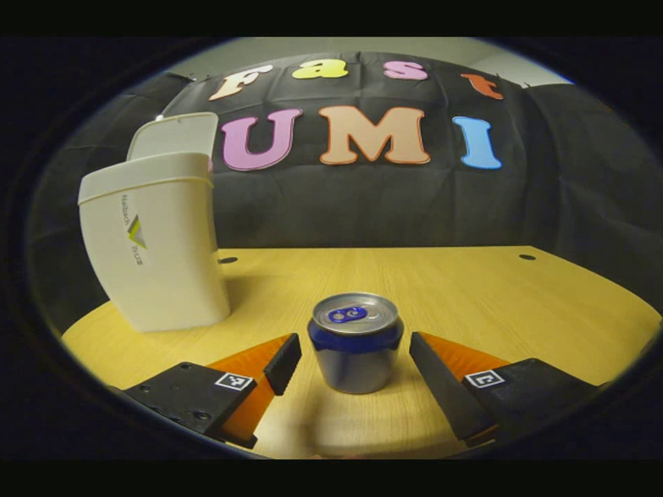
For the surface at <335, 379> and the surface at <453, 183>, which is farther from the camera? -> surface at <453, 183>
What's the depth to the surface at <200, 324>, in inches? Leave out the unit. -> 10.2
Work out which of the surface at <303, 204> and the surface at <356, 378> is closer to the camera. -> surface at <356, 378>
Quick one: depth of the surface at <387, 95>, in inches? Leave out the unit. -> 21.1
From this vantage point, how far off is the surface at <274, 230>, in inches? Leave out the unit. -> 29.2
